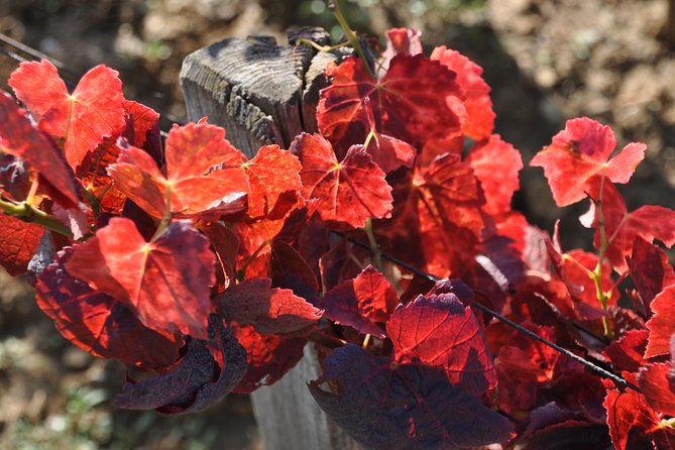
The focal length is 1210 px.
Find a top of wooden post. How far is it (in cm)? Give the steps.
Location: (257, 86)
Edge pixels: (187, 100), (348, 51)
Apparent size = √((348 − 187)² + (100 − 51)²) = 168 px
Real size ≈ 11.0 cm
Distance = focal length × real size / apparent size = 1210 × 11.0 / 168 = 79.2 cm
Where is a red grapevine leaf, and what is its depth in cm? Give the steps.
Location: (151, 273)
Edge pixels: (80, 244), (210, 300)
Apparent size = √((210 − 80)² + (300 − 244)²) = 142 px
Real size ≈ 6.8 cm
Distance = focal length × real size / apparent size = 1210 × 6.8 / 142 = 57.9 cm
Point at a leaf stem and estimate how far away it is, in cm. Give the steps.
Location: (600, 263)
Edge pixels: (600, 181), (604, 336)
Apparent size = √((604 − 600)² + (336 − 181)²) = 155 px
Real size ≈ 9.6 cm
Distance = focal length × real size / apparent size = 1210 × 9.6 / 155 = 74.9 cm
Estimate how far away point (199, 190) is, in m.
0.62
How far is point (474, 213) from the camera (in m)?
0.77
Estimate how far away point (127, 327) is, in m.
0.62
